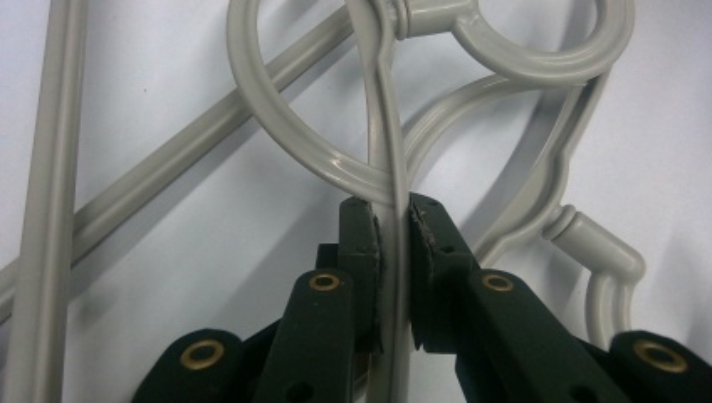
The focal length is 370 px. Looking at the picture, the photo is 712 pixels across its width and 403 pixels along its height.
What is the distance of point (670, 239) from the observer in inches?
5.34

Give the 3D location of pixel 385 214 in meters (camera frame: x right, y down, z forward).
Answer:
(0.007, 0.003, 0.092)

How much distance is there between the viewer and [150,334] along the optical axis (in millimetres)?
110

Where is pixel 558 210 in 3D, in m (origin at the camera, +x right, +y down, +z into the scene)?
(0.063, 0.003, 0.114)

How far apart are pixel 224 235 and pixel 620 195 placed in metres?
0.148

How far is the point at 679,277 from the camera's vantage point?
13.1cm

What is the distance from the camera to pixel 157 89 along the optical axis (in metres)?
0.138

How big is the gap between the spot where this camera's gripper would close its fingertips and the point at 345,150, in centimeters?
3.7

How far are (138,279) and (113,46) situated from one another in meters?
0.094

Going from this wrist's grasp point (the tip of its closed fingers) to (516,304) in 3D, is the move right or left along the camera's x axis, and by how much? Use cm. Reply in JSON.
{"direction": "right", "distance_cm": 1.8}

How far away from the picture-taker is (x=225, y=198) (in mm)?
126

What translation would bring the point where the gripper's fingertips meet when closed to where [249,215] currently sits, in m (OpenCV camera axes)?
(-0.046, -0.003, 0.011)

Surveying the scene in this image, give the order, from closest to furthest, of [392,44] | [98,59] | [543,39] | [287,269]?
[392,44], [287,269], [98,59], [543,39]

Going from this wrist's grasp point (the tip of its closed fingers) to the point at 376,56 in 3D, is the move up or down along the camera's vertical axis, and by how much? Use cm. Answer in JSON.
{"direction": "up", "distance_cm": 4.7}

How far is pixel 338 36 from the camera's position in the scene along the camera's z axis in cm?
13.9

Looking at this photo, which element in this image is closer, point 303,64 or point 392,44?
point 392,44

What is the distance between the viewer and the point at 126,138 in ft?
0.427

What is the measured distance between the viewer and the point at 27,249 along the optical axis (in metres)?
0.089

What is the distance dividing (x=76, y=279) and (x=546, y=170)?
158 millimetres

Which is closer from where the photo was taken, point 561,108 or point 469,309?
point 469,309

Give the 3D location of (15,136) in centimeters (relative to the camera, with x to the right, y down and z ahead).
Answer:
(-11.9, -2.3, 12.7)

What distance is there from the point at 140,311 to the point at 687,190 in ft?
0.670

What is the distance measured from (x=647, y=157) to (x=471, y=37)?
104 millimetres

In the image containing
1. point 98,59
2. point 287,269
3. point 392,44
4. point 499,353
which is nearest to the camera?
point 499,353

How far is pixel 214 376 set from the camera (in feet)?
0.170

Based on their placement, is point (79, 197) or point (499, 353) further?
point (79, 197)

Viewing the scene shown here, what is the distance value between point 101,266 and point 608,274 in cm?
15.5
